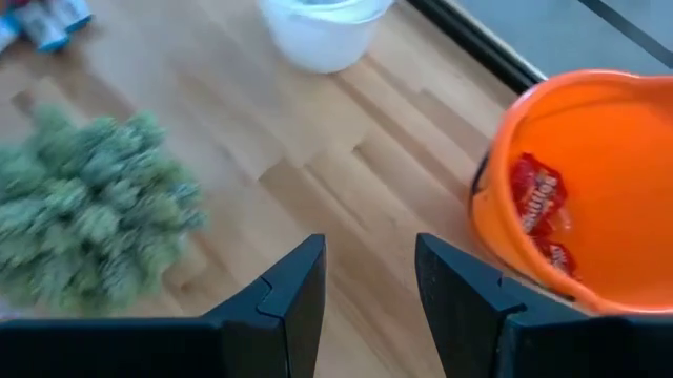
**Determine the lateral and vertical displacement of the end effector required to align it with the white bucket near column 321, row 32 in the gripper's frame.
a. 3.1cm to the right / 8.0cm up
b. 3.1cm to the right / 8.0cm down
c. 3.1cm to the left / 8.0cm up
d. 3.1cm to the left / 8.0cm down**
c.

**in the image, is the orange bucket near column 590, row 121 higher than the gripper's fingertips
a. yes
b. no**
a.

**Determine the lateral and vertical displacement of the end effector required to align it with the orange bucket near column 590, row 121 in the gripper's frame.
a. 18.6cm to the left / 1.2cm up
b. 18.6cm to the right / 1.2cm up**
b.

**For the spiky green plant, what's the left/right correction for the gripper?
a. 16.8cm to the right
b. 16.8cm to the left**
b.

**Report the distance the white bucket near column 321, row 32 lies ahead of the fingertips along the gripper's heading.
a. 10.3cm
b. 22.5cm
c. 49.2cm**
b.

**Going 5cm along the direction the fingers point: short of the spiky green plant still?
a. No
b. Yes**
b.

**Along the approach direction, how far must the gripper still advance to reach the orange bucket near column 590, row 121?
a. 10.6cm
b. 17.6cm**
b.

